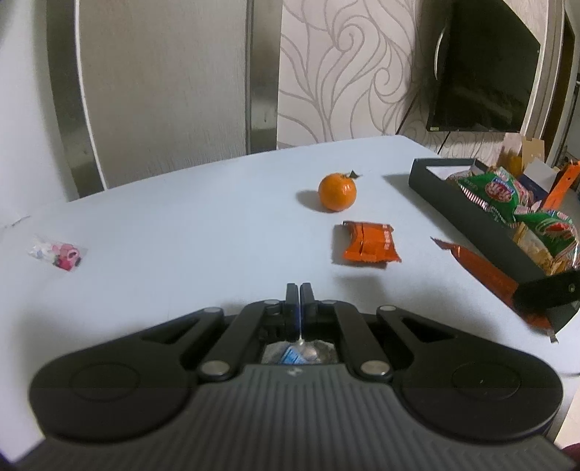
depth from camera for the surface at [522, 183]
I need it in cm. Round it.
105

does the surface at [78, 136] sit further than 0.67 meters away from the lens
no

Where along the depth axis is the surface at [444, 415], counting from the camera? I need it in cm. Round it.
4

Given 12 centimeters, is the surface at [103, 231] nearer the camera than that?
no

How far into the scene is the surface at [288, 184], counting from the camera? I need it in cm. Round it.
36

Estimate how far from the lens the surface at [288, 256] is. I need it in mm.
256

